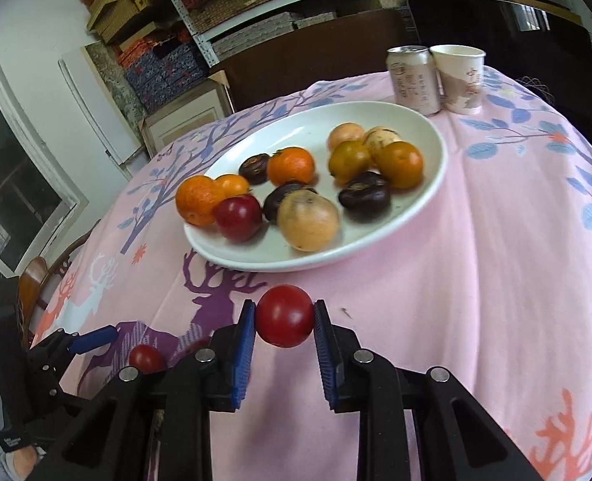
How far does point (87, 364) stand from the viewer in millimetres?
196

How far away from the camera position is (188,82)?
3.680 ft

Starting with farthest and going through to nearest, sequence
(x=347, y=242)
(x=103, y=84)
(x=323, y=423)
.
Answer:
(x=103, y=84) → (x=347, y=242) → (x=323, y=423)

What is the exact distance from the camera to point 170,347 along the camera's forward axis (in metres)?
0.180

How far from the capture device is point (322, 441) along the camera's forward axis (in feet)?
0.342

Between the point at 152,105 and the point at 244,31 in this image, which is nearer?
the point at 244,31

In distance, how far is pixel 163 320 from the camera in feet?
0.664

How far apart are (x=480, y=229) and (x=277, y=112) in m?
0.404

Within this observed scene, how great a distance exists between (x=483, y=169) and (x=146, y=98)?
67.10 inches

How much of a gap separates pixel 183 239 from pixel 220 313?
4.89 inches

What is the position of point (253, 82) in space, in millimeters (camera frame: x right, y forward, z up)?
(-186, 997, 718)

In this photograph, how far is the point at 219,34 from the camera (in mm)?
859

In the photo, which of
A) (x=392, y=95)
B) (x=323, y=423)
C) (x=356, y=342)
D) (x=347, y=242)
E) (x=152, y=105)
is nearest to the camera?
(x=356, y=342)

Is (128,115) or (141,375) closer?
(141,375)

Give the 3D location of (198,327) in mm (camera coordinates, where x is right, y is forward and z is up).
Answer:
(-77, 184, -69)

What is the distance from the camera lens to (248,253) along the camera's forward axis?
0.203 metres

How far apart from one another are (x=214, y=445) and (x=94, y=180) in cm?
146.9

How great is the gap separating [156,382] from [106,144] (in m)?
1.563

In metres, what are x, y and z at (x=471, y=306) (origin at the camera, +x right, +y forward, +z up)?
(0.103, 0.120, -0.038)

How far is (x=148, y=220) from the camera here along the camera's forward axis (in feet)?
1.146

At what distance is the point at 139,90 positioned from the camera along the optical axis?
116.3 cm

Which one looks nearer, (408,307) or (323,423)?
(323,423)

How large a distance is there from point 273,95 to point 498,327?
46.23 inches
